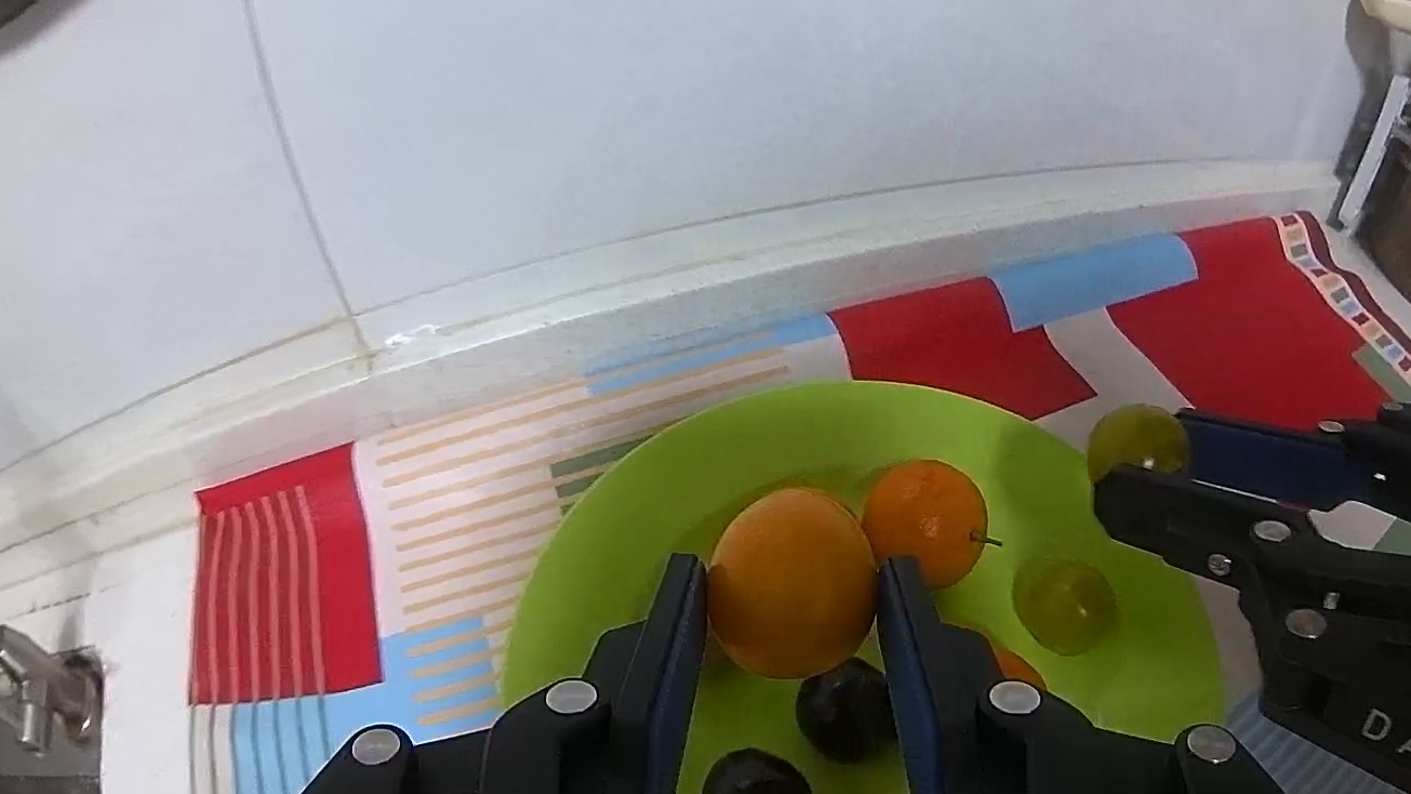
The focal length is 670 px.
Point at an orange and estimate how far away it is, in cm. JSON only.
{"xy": [789, 570], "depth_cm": 11.0}
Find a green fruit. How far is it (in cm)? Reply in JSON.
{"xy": [1066, 599], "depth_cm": 18.0}
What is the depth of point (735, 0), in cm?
19.0
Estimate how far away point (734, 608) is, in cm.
11.1
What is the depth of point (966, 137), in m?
0.269
